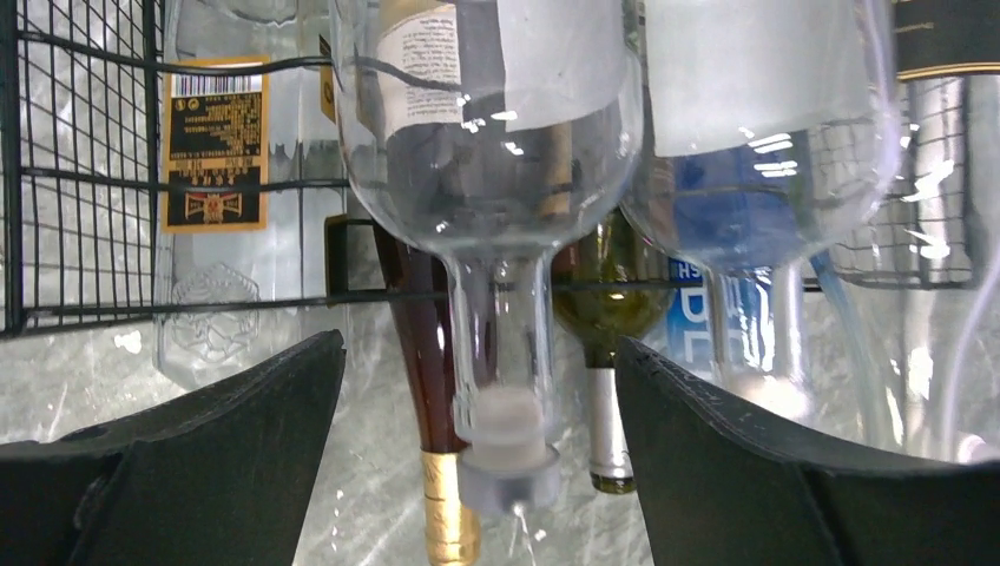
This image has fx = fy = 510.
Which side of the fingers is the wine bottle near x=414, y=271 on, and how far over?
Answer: That's 35 millimetres left.
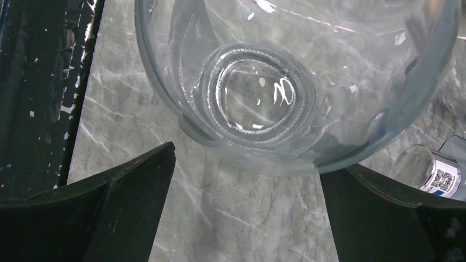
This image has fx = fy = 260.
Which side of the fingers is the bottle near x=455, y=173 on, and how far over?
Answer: That's 131 millimetres right.
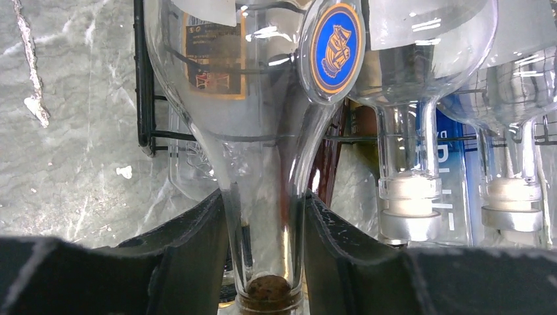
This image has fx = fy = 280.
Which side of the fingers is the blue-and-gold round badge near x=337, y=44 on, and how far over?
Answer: That's 27 millimetres right.
